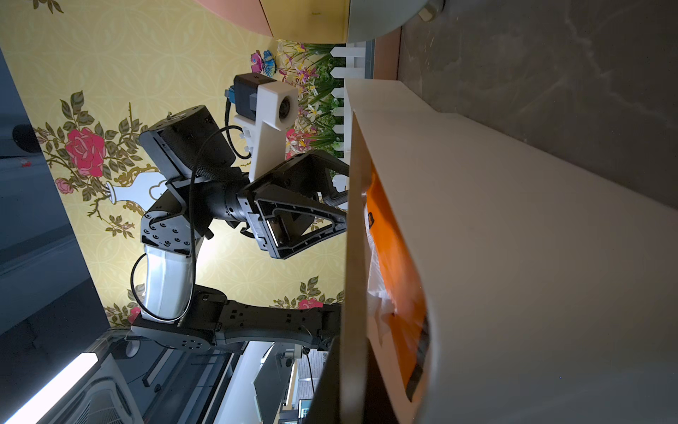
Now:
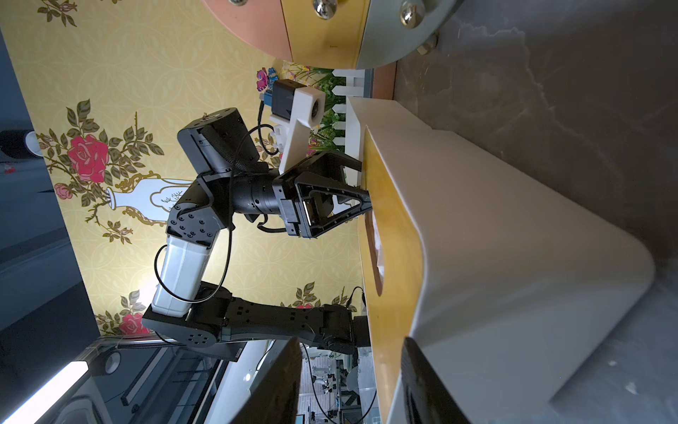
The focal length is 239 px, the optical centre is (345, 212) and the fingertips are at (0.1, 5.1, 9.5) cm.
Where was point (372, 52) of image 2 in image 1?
[363, 25]
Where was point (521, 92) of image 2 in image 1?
[555, 54]
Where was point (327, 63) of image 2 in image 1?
[318, 39]
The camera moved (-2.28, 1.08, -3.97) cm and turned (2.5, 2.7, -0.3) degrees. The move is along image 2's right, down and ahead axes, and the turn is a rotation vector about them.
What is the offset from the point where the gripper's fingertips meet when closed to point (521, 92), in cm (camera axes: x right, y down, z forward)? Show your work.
Match in image 1: (555, 54)
Lens distortion: small
Without the rotation = (555, 54) rotated by (-2.5, -2.7, 0.3) degrees = (531, 75)
Shift in y = 75 − 92 = -17 px
Pixels from centre = 75 − 212 = -137 px
Depth = (focal length × move down − pixels from centre × move ahead) / shift = (239 × 1.08 − (-137) × (-3.97)) / (-17) = (258.12 − 543.89) / (-17) = -285.77 / (-17) = 16.8 cm
Right of the camera ≈ 12.4 cm
Down from the camera ≈ -7.9 cm
From the fingertips = (right, down, depth) − fingertips = (12.4, -7.9, 16.8) − (0.1, 5.1, 9.5) = (12.3, -13.0, 7.3) cm
Is that point where the fingertips would close? no
